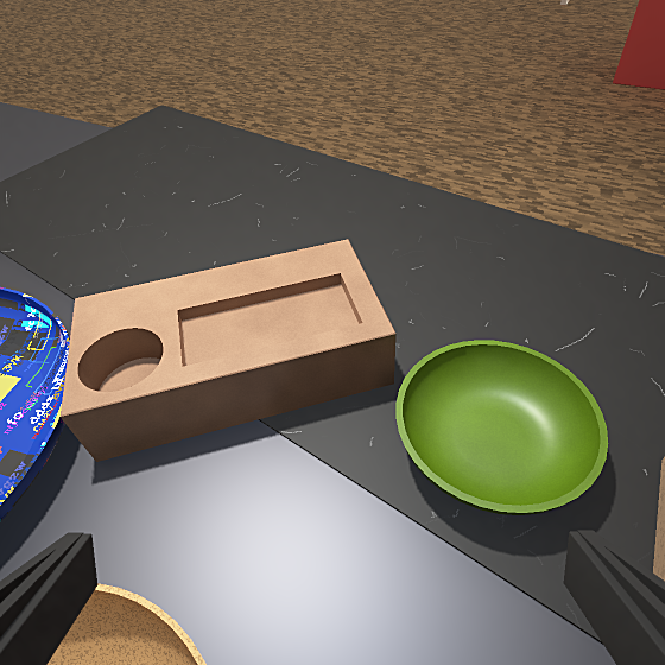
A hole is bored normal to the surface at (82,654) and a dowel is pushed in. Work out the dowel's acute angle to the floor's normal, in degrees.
51 deg
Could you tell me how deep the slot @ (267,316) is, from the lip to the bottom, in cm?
0.8 centimeters
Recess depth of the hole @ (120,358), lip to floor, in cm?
2.3 centimeters
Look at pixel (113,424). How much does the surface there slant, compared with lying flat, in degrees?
90 deg
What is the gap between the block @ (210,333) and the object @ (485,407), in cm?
1.1 centimeters
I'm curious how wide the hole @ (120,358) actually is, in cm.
4.0 centimeters
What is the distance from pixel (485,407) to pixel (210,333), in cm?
14.3 centimeters
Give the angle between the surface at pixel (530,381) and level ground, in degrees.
48 deg
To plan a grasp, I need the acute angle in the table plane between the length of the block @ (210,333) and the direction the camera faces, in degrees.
78 deg
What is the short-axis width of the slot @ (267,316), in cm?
4.0 centimeters
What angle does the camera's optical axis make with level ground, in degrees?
46 deg
